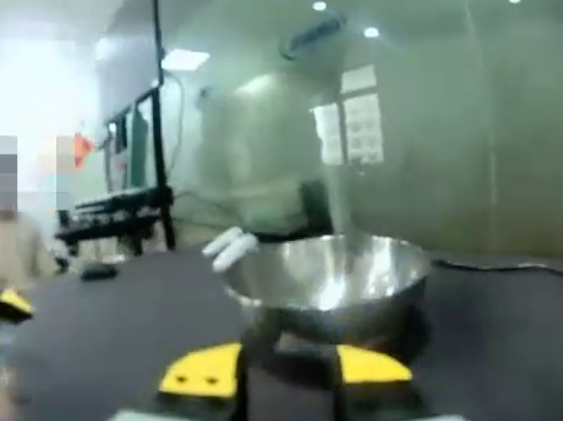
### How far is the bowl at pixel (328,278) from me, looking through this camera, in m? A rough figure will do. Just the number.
0.35

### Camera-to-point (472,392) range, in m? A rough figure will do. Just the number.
0.18

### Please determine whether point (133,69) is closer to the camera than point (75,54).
Yes

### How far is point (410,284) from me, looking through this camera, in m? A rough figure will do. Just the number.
0.21

